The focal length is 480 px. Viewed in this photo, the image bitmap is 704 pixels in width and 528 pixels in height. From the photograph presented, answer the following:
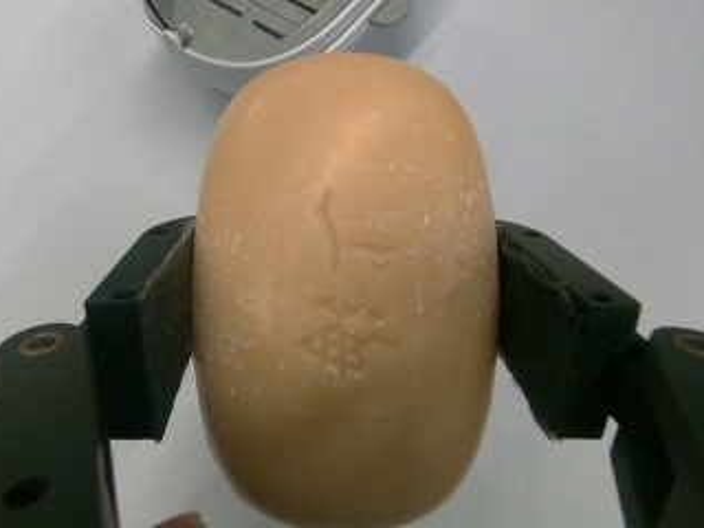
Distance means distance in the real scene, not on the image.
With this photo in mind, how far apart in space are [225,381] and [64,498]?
36 millimetres

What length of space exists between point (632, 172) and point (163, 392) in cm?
22.8

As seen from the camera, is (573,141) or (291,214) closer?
(291,214)

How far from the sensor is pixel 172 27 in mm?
167

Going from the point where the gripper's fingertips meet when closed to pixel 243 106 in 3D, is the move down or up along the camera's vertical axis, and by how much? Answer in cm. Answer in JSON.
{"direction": "up", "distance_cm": 2.6}

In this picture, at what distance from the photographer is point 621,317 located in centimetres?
7.6

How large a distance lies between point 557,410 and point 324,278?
0.044 m

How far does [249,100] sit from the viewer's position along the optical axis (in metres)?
0.092

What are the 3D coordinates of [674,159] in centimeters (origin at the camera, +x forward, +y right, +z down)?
(23.2, 14.8, -4.8)

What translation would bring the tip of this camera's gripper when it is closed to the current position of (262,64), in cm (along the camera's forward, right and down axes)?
(6.0, -2.7, -6.6)

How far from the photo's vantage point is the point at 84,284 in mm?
191

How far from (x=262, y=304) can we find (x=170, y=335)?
18mm

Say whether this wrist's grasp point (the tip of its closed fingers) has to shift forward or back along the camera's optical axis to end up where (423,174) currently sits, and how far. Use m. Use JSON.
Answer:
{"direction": "back", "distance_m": 0.022}

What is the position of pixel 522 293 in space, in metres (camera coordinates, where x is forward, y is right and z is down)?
(0.091, 0.031, 0.005)

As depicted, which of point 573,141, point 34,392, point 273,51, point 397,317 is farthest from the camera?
point 573,141

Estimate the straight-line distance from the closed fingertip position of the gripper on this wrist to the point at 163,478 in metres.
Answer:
0.135

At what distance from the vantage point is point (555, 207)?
22.1cm

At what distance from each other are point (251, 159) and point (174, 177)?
0.444ft

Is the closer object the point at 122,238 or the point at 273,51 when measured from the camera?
the point at 273,51

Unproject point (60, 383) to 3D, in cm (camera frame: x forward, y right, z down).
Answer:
(6.1, -3.9, 1.6)

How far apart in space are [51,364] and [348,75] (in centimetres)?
7.1

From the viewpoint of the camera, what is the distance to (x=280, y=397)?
77mm

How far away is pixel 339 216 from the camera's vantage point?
0.260 ft

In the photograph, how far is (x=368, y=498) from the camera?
0.081 metres

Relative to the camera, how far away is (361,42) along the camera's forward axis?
0.227 meters

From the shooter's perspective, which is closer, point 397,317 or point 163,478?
point 397,317

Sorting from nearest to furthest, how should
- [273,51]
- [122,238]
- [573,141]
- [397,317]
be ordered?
1. [397,317]
2. [273,51]
3. [122,238]
4. [573,141]
